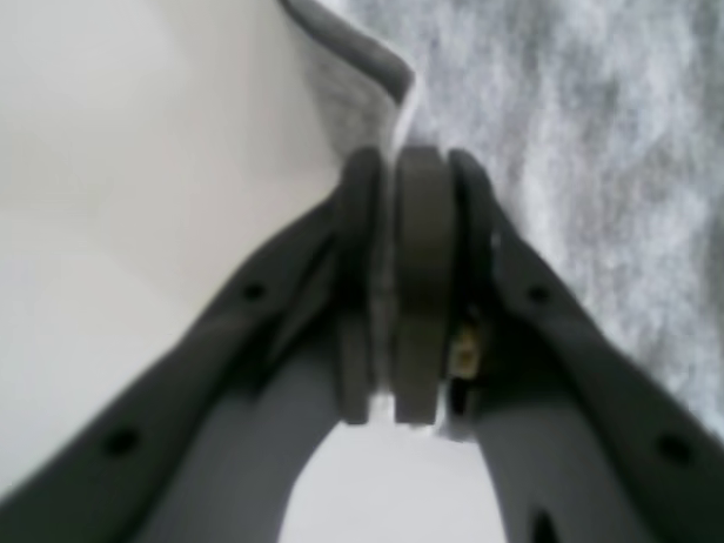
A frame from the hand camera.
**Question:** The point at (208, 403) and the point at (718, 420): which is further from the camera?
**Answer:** The point at (718, 420).

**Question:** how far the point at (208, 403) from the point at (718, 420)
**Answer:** About 11.4 cm.

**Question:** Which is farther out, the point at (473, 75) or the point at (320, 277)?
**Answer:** The point at (473, 75).

